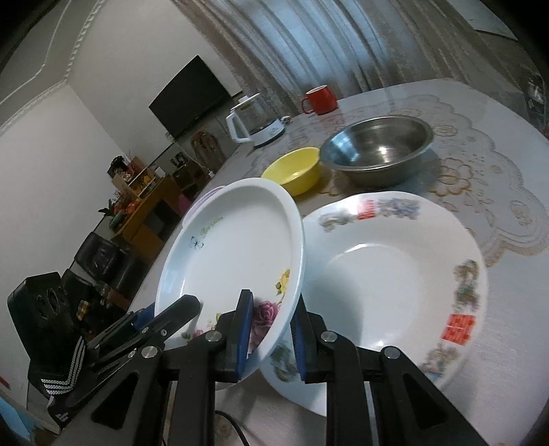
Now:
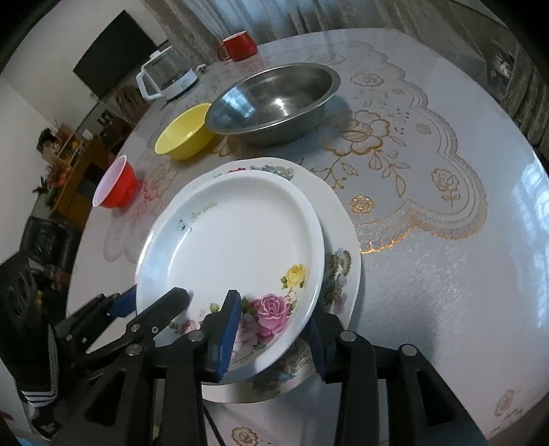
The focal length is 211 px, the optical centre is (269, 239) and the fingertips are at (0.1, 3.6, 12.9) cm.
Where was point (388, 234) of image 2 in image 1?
[489, 256]
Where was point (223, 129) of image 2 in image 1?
[339, 165]
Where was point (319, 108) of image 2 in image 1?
[419, 155]
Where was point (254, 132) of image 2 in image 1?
[367, 172]
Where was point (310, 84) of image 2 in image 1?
[405, 136]
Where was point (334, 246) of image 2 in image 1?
[461, 259]
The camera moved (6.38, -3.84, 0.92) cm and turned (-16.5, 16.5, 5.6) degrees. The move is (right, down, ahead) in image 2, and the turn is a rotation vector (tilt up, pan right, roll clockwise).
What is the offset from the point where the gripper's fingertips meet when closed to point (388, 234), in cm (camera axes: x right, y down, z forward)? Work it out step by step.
In image 1: (489, 256)
Lens distortion: noticeable, but triangulation still works here
Corrected for the turn = (489, 256) rotated by (16.5, -16.5, -5.6) degrees = (391, 182)
Shift in y = 182 − 234 = -52 px
Pixels from centre = 182 − 239 = -57 px
Depth = (focal length × move down − pixels from centre × move ahead) ÷ shift = (211 × (-3.84) − (-57) × 0.92) ÷ (-52) = (-810.24 − (-52.44)) ÷ (-52) = -757.8 ÷ (-52) = 14.6 cm
Right of the camera ≈ 9.3 cm
Down from the camera ≈ -0.4 cm
Offset = (right, down, depth) − fingertips = (9.3, -0.4, 14.6) − (0.1, 3.6, 12.9) = (9.2, -4.0, 1.7) cm
Would closing now pinch that exact spot? no
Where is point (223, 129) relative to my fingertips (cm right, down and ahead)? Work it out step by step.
In image 1: (339, 165)
Lens distortion: too large to triangulate
Depth by eye ≈ 20.5 cm
Right of the camera ≈ -5.1 cm
Down from the camera ≈ -12.1 cm
Offset = (right, down, depth) − fingertips = (-5.1, -12.1, 20.5) − (0.1, 3.6, 12.9) = (-5.2, -15.7, 7.6) cm
Would closing now pinch that exact spot? no
